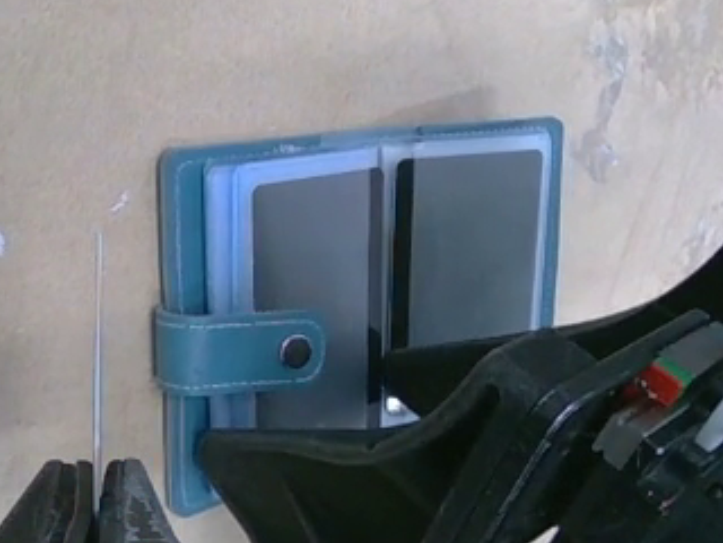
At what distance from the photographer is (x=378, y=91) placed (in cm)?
31.2

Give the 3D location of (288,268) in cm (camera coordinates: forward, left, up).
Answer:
(27.6, 2.2, 0.1)

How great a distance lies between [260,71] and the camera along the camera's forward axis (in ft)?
0.895

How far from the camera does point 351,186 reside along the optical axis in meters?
0.290

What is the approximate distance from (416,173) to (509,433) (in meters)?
0.149

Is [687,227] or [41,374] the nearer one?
[41,374]

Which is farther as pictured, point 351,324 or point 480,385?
point 351,324

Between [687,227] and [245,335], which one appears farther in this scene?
[687,227]

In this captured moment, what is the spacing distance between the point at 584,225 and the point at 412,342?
5.10 inches

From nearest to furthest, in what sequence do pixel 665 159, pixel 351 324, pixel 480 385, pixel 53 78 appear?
1. pixel 480 385
2. pixel 53 78
3. pixel 351 324
4. pixel 665 159

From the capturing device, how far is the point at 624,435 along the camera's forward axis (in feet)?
0.601

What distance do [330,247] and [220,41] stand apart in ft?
0.220

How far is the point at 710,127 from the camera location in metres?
0.495

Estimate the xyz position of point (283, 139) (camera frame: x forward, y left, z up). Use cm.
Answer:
(27.8, 2.3, 3.7)

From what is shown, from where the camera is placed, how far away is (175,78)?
0.250 metres

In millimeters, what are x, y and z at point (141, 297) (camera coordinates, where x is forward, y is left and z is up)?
(251, 58, -7)

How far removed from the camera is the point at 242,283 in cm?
26.5

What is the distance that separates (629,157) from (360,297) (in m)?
0.187

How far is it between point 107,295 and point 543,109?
203 millimetres

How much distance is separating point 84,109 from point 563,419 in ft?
0.436

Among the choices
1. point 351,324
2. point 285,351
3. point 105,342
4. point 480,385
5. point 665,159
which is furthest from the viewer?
point 665,159

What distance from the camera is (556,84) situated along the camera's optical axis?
15.32 inches

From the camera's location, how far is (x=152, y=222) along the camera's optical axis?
25.1 cm
